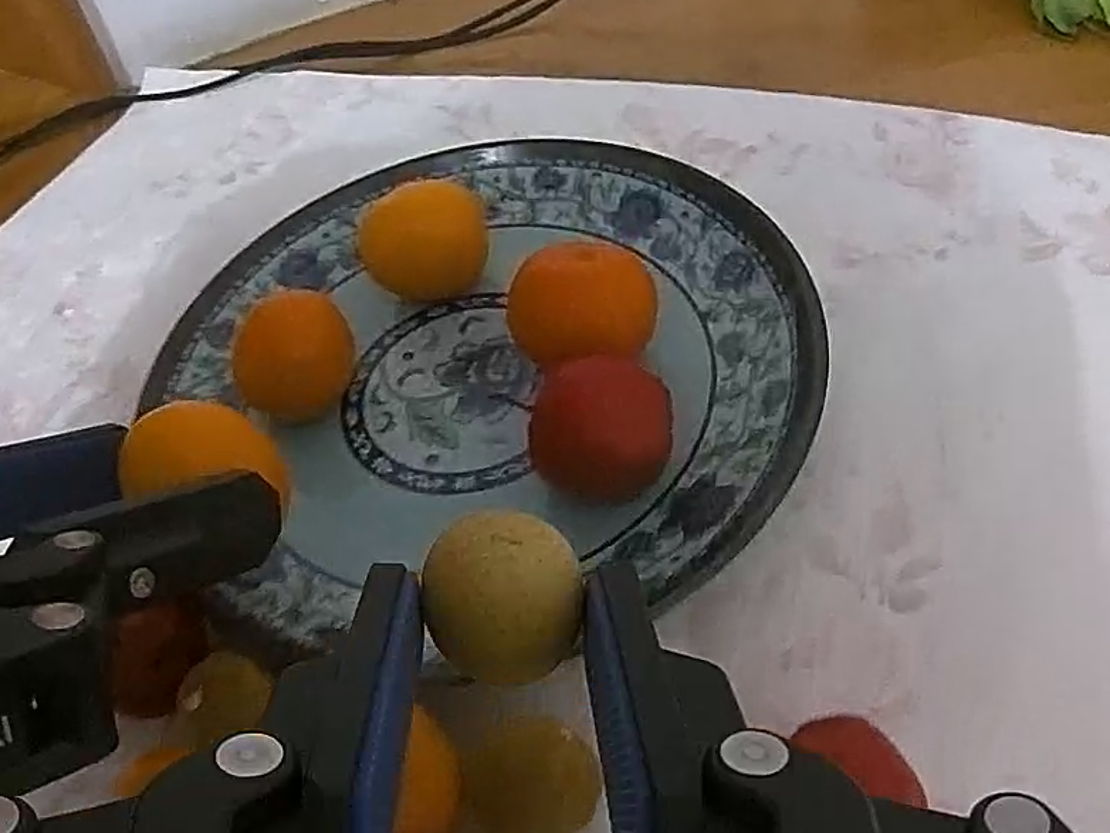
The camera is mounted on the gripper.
For the orange at (199, 456), the stationary target, which direction must the blue patterned plate at (761, 321) be moved horizontally in the image?
A) right
B) left
B) left
The yellow-brown round fruit at (501, 598) is the goal: which vertical direction on screen gets the blue patterned plate at (761, 321) there?
A) down
B) up
A) down
In the image, should the yellow-brown round fruit at (501, 598) move up or down to reach the orange at (199, 456)?
A) down
B) up
B) up
Toward the yellow-brown round fruit at (501, 598): does the blue patterned plate at (761, 321) go closer to the camera or farther from the camera?
A) closer
B) farther
A) closer
Looking at the frame, which way is the yellow-brown round fruit at (501, 598) from the red fruit at (601, 427), up or down?
A) up
B) down
B) down
Relative to where the orange at (199, 456) is, is the yellow-brown round fruit at (501, 598) closer to the lens or farther from it?
A) farther
B) closer
B) closer
Going by the image alone, is the blue patterned plate at (761, 321) on the right or the left of the yellow-brown round fruit at (501, 598)?
A) right
B) left
A) right
